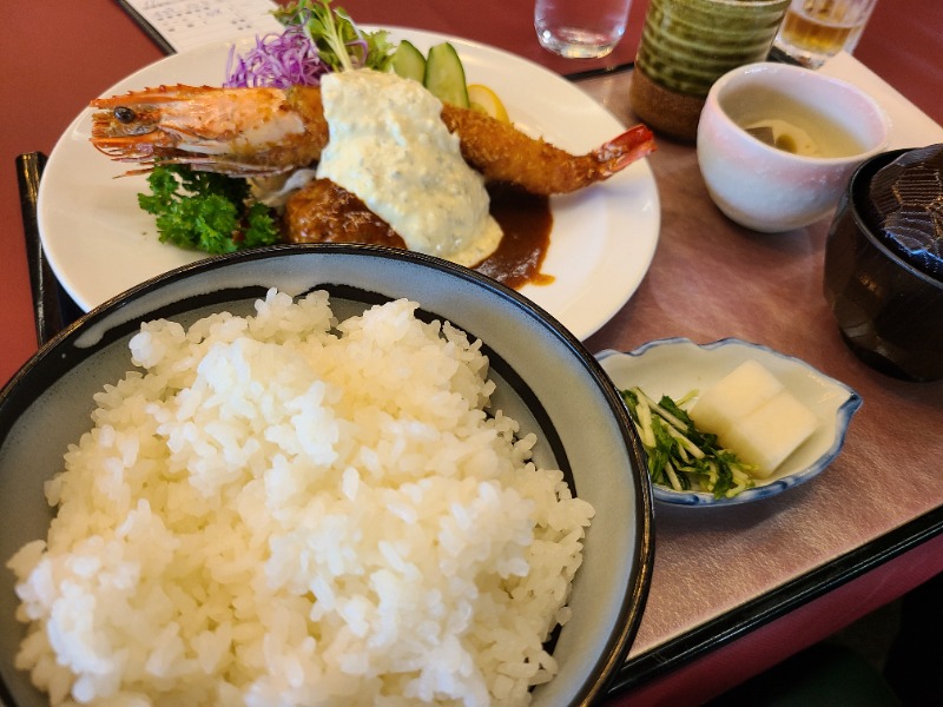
Work out which of the shredded purple cabbage and the parsley garnish is closer to the camera. Answer in JSON.
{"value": "parsley garnish"}
From the camera, how far is the fried shrimp in meters? Answer in JSON.
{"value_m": 0.393}
Range to the spot at pixel (883, 22) in meters? Answer in JSON.
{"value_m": 0.563}
What depth does the camera see the spot at pixel (618, 511) at in meters? Answer in JSON.
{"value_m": 0.222}
How far from the spot at pixel (444, 223) is the shredded purple cabbage at (277, 63) in meters? Answer in JSON.
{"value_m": 0.127}
Which has the larger depth value, the spot at pixel (444, 223) or the small white bowl at (712, 367)? Answer in JSON.
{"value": "spot at pixel (444, 223)"}
